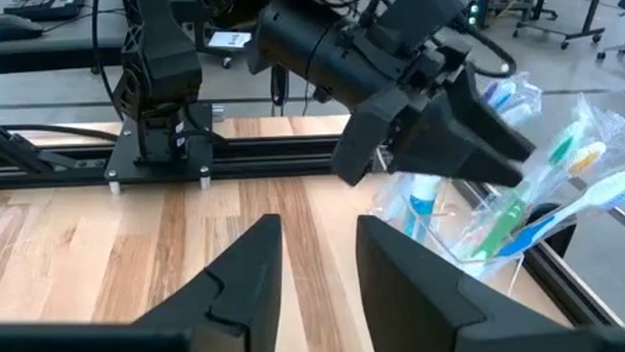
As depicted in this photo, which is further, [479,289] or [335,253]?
[335,253]

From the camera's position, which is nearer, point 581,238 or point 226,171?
point 226,171

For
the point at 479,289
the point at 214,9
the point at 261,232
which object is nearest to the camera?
the point at 479,289

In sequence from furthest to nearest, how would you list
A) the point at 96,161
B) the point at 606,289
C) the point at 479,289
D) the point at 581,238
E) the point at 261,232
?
the point at 581,238 > the point at 606,289 > the point at 96,161 > the point at 261,232 > the point at 479,289

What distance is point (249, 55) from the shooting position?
35.3 cm

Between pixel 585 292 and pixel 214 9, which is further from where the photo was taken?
pixel 585 292

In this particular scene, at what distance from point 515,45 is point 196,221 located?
464.5 centimetres

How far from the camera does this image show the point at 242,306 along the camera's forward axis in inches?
2.49

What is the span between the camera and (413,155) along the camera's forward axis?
0.973 feet

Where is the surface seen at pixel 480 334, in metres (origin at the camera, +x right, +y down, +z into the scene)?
(0.020, 0.019, 0.058)

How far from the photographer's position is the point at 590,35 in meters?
4.574

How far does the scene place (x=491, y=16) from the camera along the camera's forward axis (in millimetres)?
4865

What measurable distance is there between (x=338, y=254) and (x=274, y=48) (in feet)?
0.740

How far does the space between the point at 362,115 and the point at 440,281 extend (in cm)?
17.9

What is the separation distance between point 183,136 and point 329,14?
30.2 cm

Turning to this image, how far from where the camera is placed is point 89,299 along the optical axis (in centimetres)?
38.5

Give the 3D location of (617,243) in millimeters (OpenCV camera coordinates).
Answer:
(1269, 280, 2000)

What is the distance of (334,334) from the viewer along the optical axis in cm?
37.7

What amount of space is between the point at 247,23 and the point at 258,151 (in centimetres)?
28.0

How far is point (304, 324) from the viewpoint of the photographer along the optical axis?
1.255ft

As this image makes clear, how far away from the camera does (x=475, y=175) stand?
0.294 m

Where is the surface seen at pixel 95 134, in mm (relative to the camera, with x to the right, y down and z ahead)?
(-316, -60, 633)

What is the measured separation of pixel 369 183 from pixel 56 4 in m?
0.814
